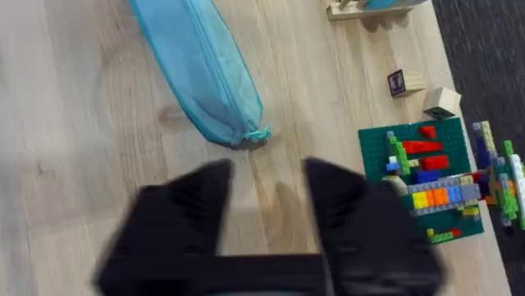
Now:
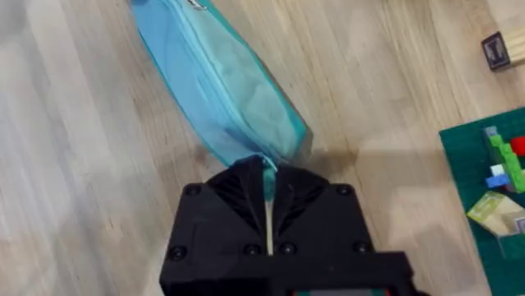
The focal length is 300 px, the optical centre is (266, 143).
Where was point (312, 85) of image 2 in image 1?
[275, 76]
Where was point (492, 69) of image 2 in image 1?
[392, 95]
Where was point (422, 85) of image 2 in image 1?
[351, 95]
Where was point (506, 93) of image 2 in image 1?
[398, 113]
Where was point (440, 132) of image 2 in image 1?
[359, 130]
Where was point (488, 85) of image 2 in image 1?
[389, 105]
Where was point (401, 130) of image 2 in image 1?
[334, 124]
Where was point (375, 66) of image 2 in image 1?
[322, 73]
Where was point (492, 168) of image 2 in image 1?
[389, 157]
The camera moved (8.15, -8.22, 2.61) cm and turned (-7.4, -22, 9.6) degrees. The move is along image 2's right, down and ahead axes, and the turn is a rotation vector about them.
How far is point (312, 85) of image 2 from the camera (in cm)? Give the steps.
Match in image 1: (275, 76)
Lens distortion: small
Corrected for the turn = (275, 76) rotated by (7.4, 22, -9.6) degrees = (383, 15)
Disparity in x = 383 − 312 = 71 px
Pixels from centre = 383 − 266 = 117 px
Depth = (focal length × move right − pixels from centre × move ahead) / disparity = (300 × 8.15 − 117 × 2.61) / 71 = (2445 − 305.37) / 71 = 2139.63 / 71 = 30.1 cm
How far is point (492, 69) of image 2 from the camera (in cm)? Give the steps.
Match in image 1: (392, 95)
Lens distortion: small
Corrected for the turn = (392, 95) rotated by (7.4, 22, -9.6) degrees = (554, -7)
Disparity in y = -7 − 69 = -76 px
Pixels from centre = -7 − 143 = -150 px
Depth = (focal length × move down − pixels from centre × move ahead) / disparity = (300 × (-8.22) − (-150) × 2.61) / (-76) = (-2466 − (-391.5)) / (-76) = -2074.5 / (-76) = 27.3 cm
